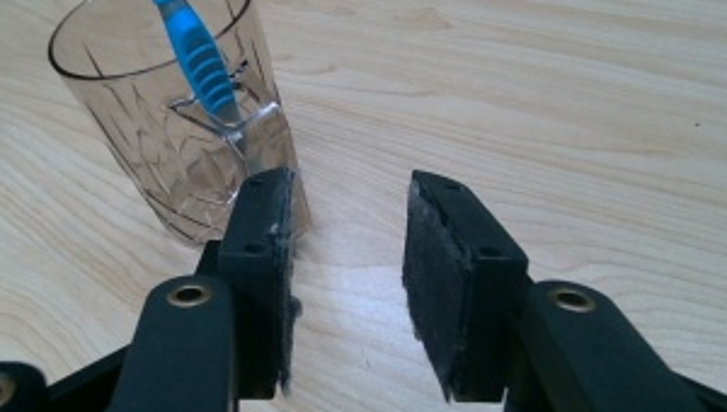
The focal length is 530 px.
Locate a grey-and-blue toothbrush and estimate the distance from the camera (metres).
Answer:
(187,42), 0.147 metres

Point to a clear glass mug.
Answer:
(161, 110)

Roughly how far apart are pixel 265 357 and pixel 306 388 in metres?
0.123

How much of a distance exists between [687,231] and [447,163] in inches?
3.89

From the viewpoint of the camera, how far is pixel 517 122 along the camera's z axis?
269mm

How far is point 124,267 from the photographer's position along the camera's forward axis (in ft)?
0.773

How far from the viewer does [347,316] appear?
209mm

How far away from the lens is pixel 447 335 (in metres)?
0.084

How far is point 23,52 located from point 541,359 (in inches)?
17.59

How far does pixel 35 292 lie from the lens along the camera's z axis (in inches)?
9.12

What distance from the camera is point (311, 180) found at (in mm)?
259

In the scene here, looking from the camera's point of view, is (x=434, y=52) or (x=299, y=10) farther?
(x=299, y=10)

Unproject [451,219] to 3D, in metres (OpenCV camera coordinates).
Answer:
(0.014, 0.002, 0.086)

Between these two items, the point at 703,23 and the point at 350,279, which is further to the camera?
the point at 703,23

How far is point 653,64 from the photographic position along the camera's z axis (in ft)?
0.938

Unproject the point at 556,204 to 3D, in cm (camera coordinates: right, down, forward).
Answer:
(8.1, -0.1, 23.5)

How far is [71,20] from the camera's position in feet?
0.626

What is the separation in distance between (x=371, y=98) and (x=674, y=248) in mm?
158

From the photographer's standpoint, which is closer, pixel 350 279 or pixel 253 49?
pixel 253 49
